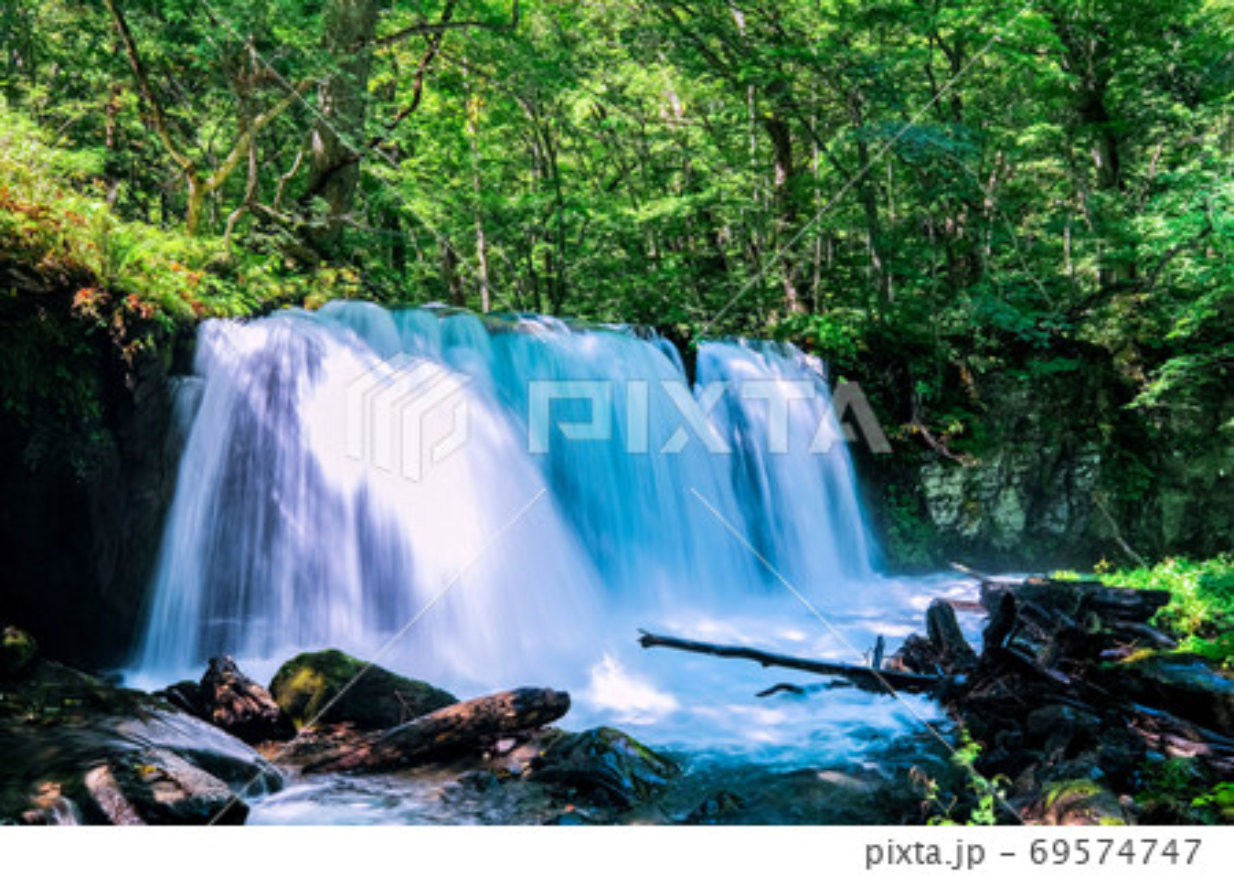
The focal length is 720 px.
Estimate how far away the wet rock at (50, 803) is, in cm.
278.7
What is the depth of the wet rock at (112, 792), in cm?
288.3
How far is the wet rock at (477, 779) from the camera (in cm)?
378.3
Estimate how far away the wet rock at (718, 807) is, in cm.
366.6
